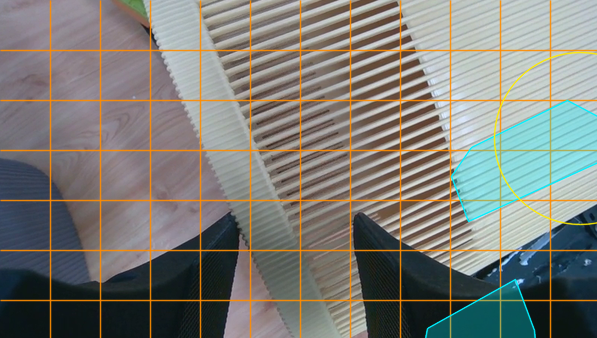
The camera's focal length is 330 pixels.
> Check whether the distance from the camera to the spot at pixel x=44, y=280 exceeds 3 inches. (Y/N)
N.
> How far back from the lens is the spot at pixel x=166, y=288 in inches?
Approximately 2.6 inches.
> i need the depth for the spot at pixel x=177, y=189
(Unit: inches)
Approximately 14.3 inches.
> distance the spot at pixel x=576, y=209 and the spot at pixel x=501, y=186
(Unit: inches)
Approximately 2.2 inches.
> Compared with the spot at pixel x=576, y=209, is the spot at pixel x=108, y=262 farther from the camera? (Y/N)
Y.
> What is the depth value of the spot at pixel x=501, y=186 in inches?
Approximately 6.3 inches.
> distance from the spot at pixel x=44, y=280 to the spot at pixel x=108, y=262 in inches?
Approximately 14.5 inches.
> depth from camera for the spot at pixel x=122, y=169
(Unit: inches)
Approximately 13.9 inches.
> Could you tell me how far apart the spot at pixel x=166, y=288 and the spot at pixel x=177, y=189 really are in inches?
Approximately 12.5 inches.
